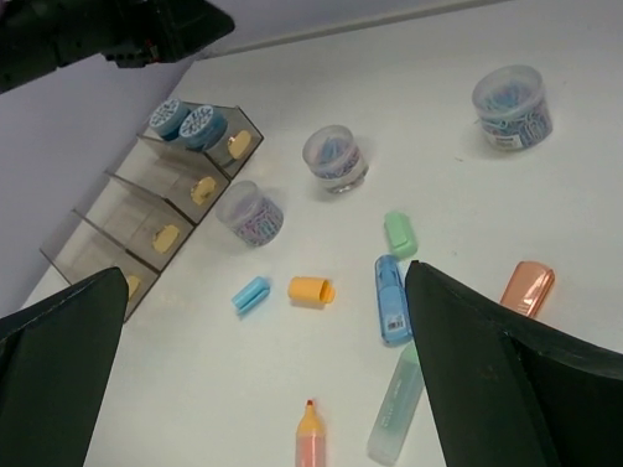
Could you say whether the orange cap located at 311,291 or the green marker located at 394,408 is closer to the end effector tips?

The green marker.

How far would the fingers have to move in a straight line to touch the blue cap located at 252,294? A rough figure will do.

14 inches.

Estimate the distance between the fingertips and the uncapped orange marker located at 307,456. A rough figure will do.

11 inches.

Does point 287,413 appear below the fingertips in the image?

Yep.

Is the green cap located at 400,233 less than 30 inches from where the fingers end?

Yep.

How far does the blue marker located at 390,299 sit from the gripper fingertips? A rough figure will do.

11 inches.

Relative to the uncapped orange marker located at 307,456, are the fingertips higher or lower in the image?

Higher.

